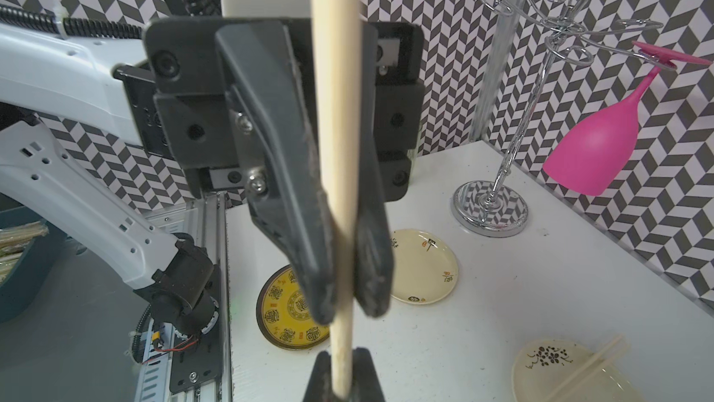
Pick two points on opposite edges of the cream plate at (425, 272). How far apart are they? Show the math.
True span ≈ 14.3 cm
Edges: (424, 231), (425, 304)
Span in pixels = √((425 - 424)² + (304 - 231)²) = 73 px
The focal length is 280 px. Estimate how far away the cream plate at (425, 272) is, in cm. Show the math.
Distance from the camera = focal length · true span / span in pixels = 280 · 14.3 / 73 = 54.8 cm
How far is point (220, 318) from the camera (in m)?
0.471
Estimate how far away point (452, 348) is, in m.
0.429
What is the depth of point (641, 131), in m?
0.467
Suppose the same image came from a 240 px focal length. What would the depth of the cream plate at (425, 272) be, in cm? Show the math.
Distance from the camera = focal length · true span / span in pixels = 240 · 14.3 / 73 = 47.0 cm
